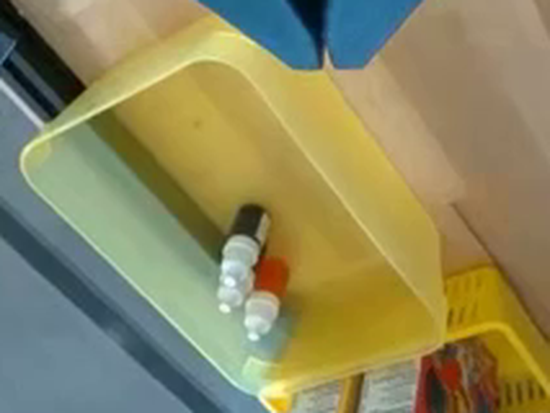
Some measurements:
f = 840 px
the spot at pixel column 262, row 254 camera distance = 46.5 cm.
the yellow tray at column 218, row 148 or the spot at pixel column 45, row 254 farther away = The spot at pixel column 45, row 254.
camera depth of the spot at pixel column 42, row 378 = 215.2 cm.
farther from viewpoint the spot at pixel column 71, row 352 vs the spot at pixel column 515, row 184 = The spot at pixel column 71, row 352.
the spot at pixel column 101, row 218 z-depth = 41.4 cm.
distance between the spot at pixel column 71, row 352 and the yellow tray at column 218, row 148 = 172.0 cm.
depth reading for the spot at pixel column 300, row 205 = 44.6 cm.
